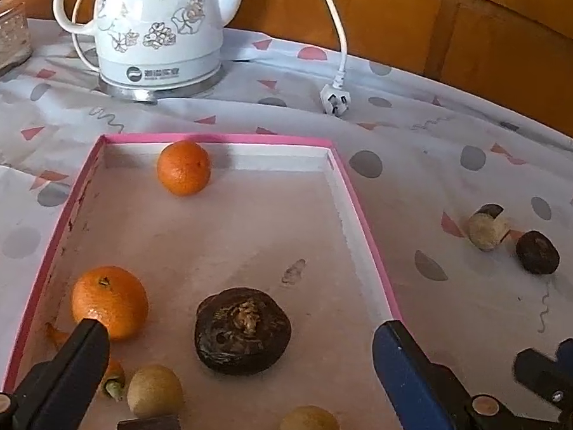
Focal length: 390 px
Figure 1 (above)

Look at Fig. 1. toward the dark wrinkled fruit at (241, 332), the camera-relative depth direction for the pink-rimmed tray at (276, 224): closer
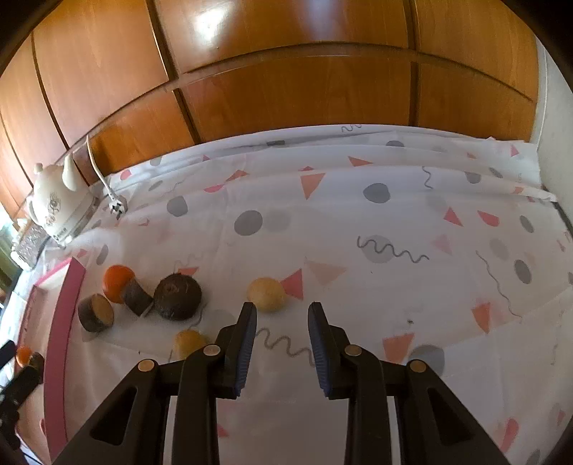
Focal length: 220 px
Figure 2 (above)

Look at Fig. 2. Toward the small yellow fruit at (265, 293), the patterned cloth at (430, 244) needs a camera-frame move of 6 inches to the left, 1 inch down and 1 inch back.
